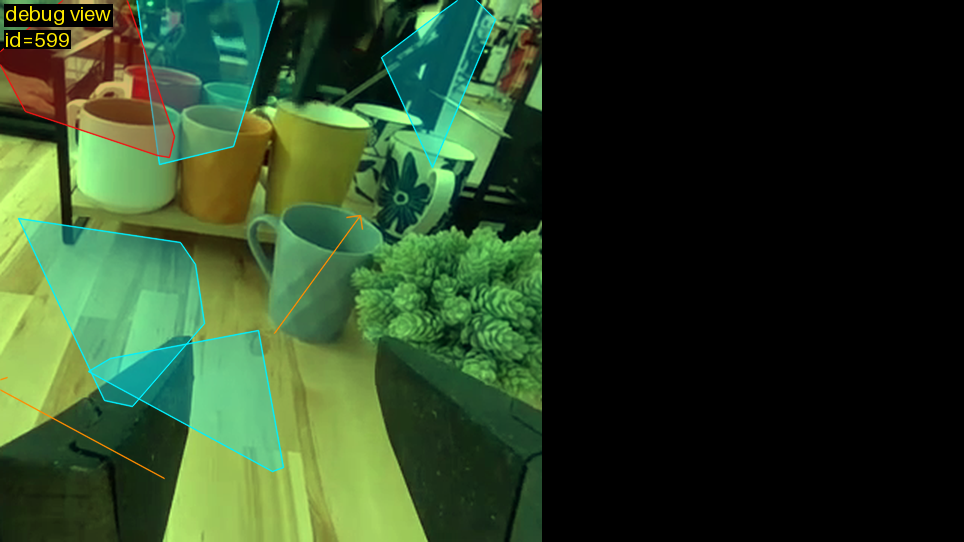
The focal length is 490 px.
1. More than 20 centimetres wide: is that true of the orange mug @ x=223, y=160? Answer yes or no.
No
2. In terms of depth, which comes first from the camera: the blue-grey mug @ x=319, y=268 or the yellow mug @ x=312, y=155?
The blue-grey mug
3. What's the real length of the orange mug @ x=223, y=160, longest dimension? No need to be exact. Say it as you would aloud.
Twelve centimetres
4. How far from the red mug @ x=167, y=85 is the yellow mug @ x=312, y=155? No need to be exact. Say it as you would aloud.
Twenty-one centimetres
